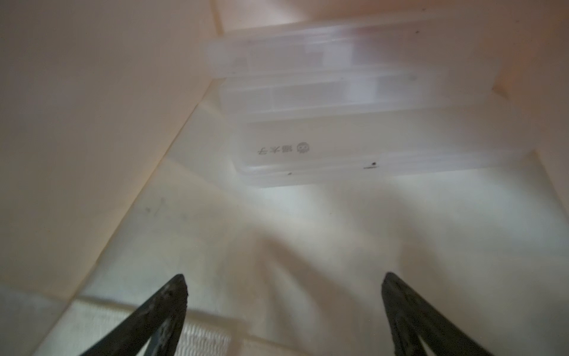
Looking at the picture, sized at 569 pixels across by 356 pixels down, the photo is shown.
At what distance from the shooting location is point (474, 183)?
0.15m

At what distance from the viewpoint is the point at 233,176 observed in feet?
0.56

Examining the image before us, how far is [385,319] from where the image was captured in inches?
5.67

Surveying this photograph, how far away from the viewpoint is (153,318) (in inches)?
2.89

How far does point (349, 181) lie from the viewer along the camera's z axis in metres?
0.16

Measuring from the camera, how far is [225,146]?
7.33 inches

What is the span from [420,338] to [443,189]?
0.12m

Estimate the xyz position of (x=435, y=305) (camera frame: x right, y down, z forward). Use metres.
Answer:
(0.111, 0.087, 0.142)

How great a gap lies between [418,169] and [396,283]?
10.9 cm

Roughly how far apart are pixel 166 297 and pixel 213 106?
0.565 ft

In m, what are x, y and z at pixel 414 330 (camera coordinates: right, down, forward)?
(0.050, 0.055, 0.075)

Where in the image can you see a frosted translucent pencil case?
(353,138)

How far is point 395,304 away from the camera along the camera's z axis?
0.281 feet

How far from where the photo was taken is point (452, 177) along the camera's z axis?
157 mm
